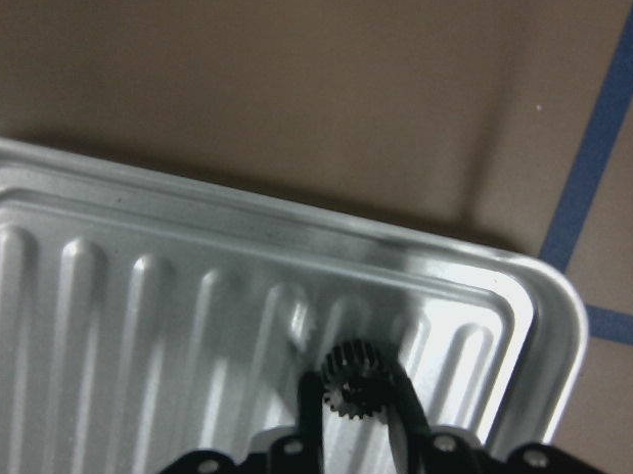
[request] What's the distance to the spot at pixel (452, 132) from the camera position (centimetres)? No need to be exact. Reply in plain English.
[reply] Approximately 14 centimetres.
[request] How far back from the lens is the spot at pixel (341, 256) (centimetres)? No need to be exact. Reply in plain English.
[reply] About 14 centimetres.
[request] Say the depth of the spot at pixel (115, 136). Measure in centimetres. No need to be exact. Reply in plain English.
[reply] Approximately 14 centimetres.
